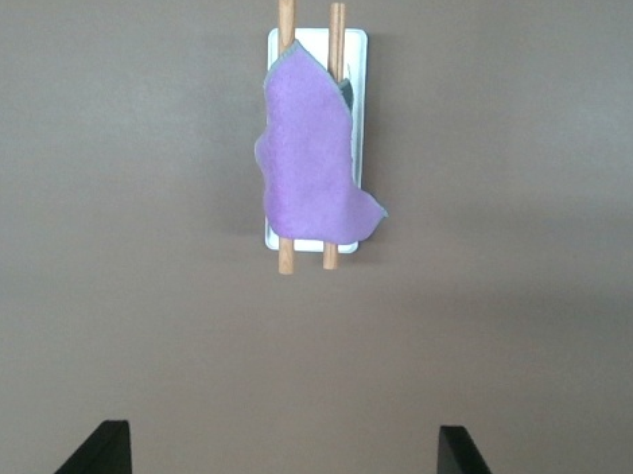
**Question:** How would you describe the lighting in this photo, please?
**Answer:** Soft and somewhat dim.

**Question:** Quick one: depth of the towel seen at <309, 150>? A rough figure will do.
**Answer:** 46 centimeters

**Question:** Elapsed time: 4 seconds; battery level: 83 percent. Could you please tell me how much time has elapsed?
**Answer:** The elapsed time is 4 seconds.

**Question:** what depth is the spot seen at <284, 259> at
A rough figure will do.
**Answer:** 48 centimeters

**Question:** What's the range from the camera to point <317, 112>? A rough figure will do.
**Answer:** 45 centimeters

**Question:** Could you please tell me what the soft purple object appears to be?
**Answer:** It appears to be a small piece of cloth.

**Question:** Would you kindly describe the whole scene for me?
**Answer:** A purple cloth is draped over two wooden sticks that lie across a pale rectangular object. They rest on a plain greyish-brown surface. Two dark gripper tips are visible along the bottom edge of the photo.

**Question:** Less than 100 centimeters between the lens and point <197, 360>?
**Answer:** yes

